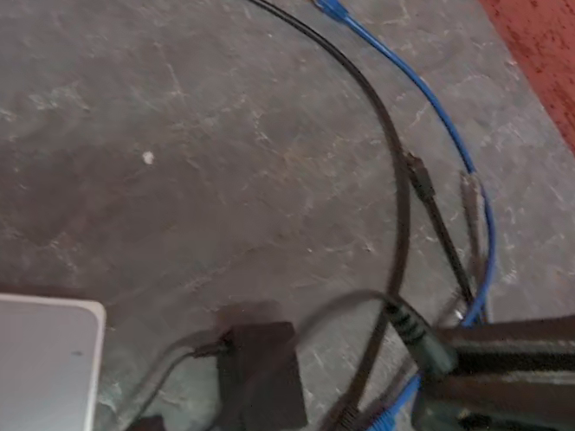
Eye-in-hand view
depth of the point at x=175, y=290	13.1 inches
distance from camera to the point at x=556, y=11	25.0 inches
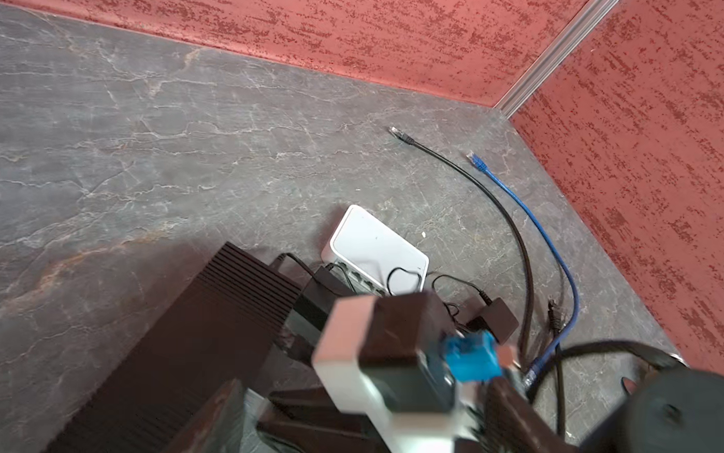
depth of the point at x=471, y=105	28.7 inches
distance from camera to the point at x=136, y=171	11.7 inches
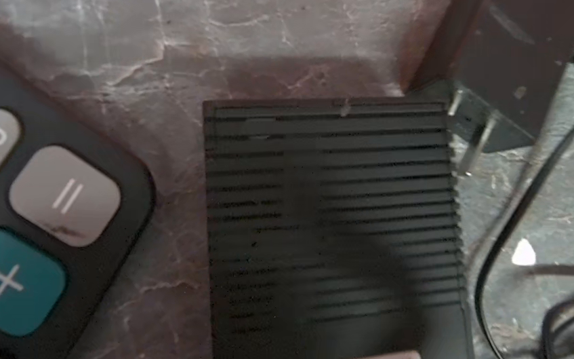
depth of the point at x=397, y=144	4.7 inches
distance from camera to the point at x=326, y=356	4.5 inches
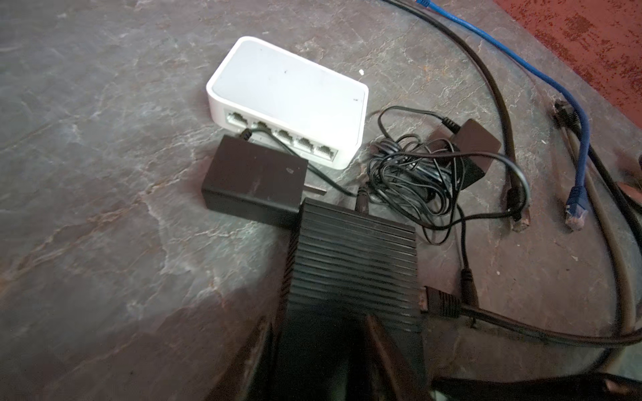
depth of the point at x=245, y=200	4.4 inches
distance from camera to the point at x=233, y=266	4.7 inches
